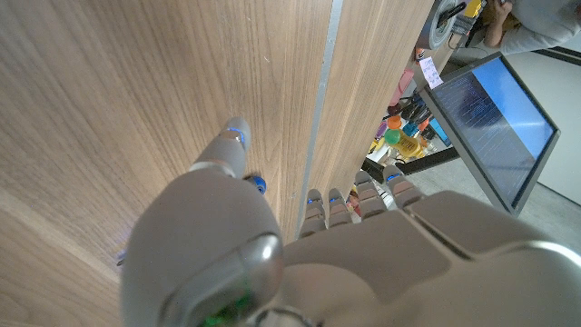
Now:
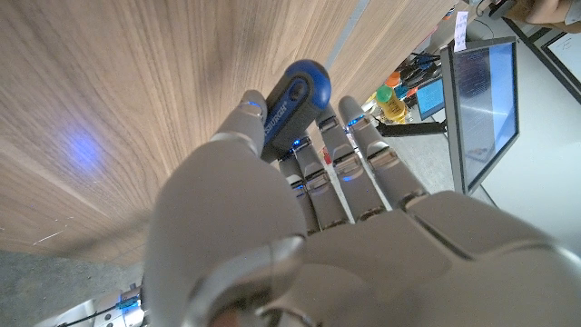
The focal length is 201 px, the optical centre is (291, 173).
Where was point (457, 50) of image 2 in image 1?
[434, 86]
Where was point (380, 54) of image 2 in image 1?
[359, 115]
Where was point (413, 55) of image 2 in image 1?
[404, 99]
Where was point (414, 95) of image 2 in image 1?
[429, 127]
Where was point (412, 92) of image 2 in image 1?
[424, 125]
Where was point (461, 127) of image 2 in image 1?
[470, 147]
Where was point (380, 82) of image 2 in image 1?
[374, 132]
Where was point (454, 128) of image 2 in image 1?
[463, 149]
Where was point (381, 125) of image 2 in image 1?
[399, 164]
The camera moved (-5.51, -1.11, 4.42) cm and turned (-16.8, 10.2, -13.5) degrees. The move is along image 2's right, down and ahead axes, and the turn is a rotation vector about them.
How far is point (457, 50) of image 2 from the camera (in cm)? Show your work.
Match in image 1: (434, 86)
Lens distortion: small, but non-square pixels can throw off triangulation
Depth ≈ 49.2 cm
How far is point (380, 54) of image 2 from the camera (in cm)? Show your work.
Match in image 1: (359, 115)
Lens distortion: small, but non-square pixels can throw off triangulation
Depth ≈ 37.6 cm
